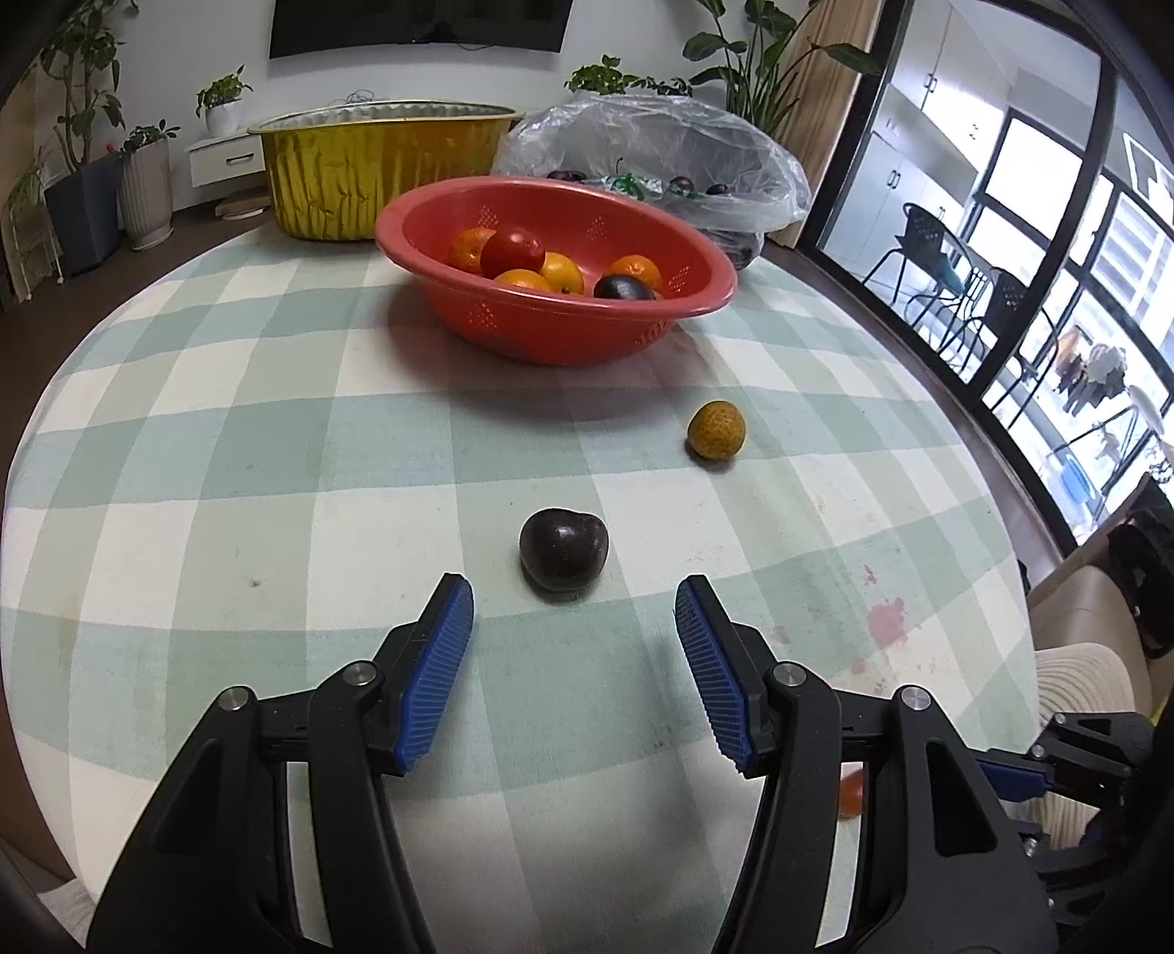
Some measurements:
Width of the dark plum near (563, 549) please. Use a full sentence.
A grasp on the dark plum near (563, 549) requires a jaw opening of about 1.1 in.
Say which is nearer to the lens: the dark plum near (563, 549) or the red basket near (470, 221). Use a full sentence.
The dark plum near (563, 549) and the red basket near (470, 221) differ in depth, and the closer of them is the dark plum.
Which sits further from the lens, the gold foil tub near (382, 177) or the small orange fruit near (716, 430)? Use a full sentence.
Looking at the small orange fruit near (716, 430) and the gold foil tub near (382, 177), the one further back is the gold foil tub.
